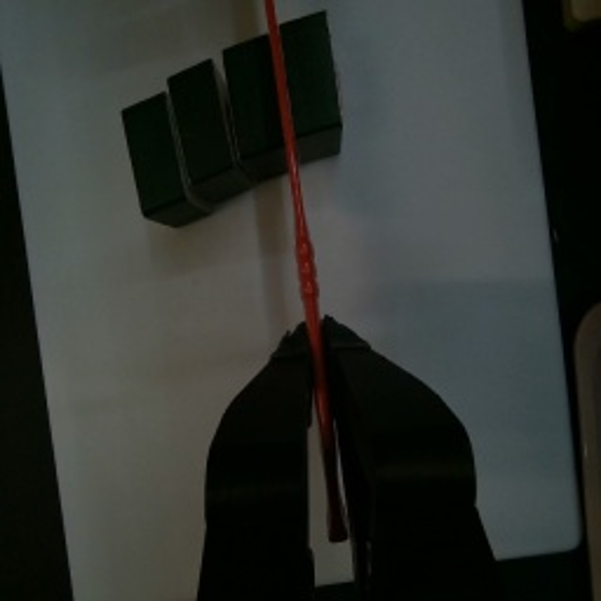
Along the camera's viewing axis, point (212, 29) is 16.0 cm out.
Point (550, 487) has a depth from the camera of 16.2 cm.
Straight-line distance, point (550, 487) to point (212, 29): 21.4 cm.
